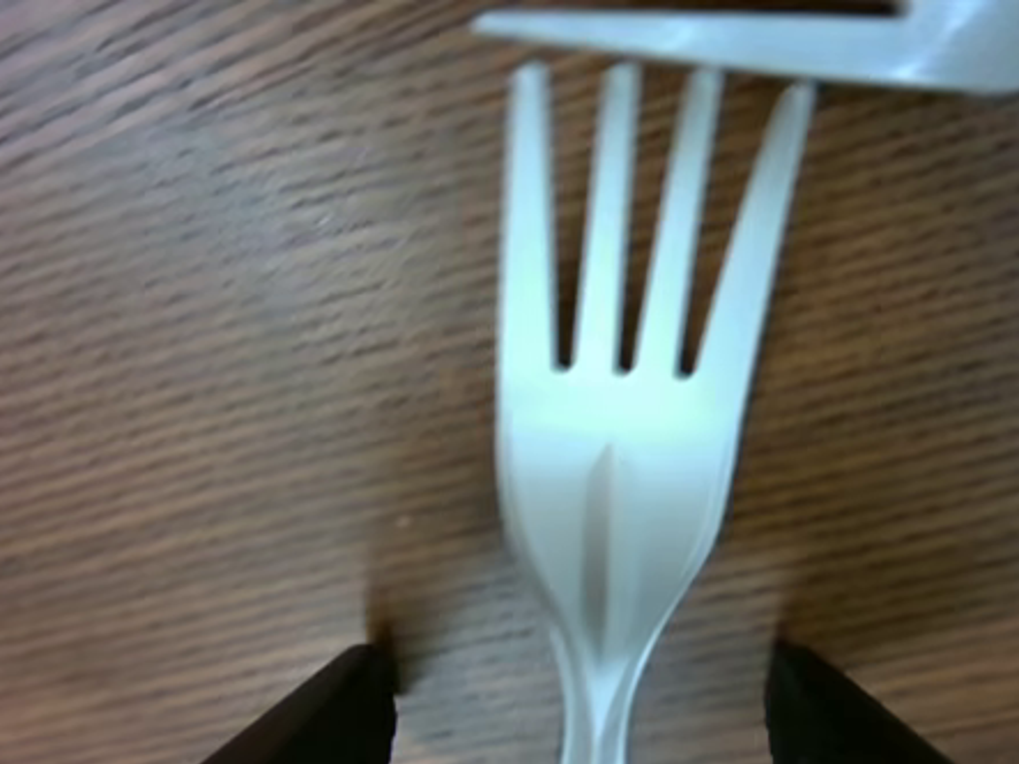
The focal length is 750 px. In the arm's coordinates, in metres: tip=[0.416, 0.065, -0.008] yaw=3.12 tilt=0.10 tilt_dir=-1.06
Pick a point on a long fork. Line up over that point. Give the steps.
Long fork: at (615, 438)
Going straight down, the gripper lands at: (580, 680)
Offset right in the picture ≈ 0.003 m
Offset up in the picture ≈ 0.034 m
Picture right, in the arm's axes = (cos(yaw), sin(yaw)) = (cos(3.12), sin(3.12)) = (-1.000, 0.022)
Picture up, in the arm's axes = (-sin(yaw), cos(yaw)) = (-0.022, -1.000)
Move = offset right × picture right + offset up × picture up = 0.003 × (-1.000, 0.022) + 0.034 × (-0.022, -1.000) = (-0.004, -0.034) m
Target = tip + move = (0.416, 0.065) + (-0.004, -0.034) = (0.412, 0.031) m
Distance to move = √((-0.004)² + (-0.034)²) = 0.034 m
Already lined up (within 0.02 m)? 0.034 ≥ 0.02, so no
